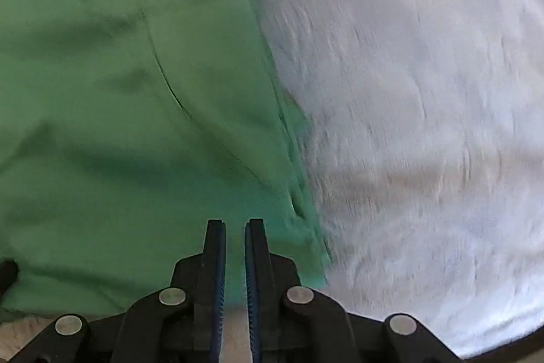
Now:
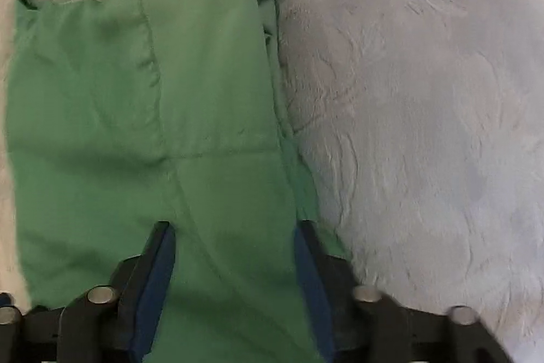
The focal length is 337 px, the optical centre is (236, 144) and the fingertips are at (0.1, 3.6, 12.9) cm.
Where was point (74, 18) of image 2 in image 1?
out of view
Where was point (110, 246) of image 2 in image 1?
[66, 115]
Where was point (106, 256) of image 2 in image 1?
[60, 130]
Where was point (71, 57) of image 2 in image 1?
out of view
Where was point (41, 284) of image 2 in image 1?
out of view
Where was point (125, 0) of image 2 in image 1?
out of view
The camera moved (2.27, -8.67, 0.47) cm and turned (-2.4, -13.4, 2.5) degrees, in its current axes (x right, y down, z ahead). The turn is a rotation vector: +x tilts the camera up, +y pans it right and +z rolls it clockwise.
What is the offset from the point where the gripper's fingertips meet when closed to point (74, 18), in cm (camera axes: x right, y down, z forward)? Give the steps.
Match in image 1: out of view, so can't triangulate
Depth by eye ≈ 23.2 cm
Right of the camera ≈ -12.9 cm
Down from the camera ≈ -10.0 cm
Offset = (right, down, depth) - fingertips = (-12.9, -10.0, 23.2) - (0.1, 3.6, 12.9) = (-13.0, -13.6, 10.3) cm
Between the fingers? no
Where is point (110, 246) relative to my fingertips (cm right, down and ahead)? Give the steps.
Match in image 1: (66, 115)
Lens distortion: large, but it mostly cancels out here
Without the rotation = (66, 115) rotated by (2.4, 13.4, -2.5) degrees = (154, 109)
Shift in y = 109 - 246 = -137 px
Pixels from centre = 109 - 144 = -35 px
Depth = (focal length · move down - pixels from centre · move ahead) / shift = (337 · (-8.67) - (-35) · 0.47) / (-137) = (-2921.79 - (-16.45)) / (-137) = -2905.34 / (-137) = 21.2 cm
Right of the camera ≈ -8.7 cm
Down from the camera ≈ 7.0 cm
Offset = (right, down, depth) - fingertips = (-8.7, 7.0, 21.2) - (0.1, 3.6, 12.9) = (-8.8, 3.4, 8.3) cm
Between the fingers? no
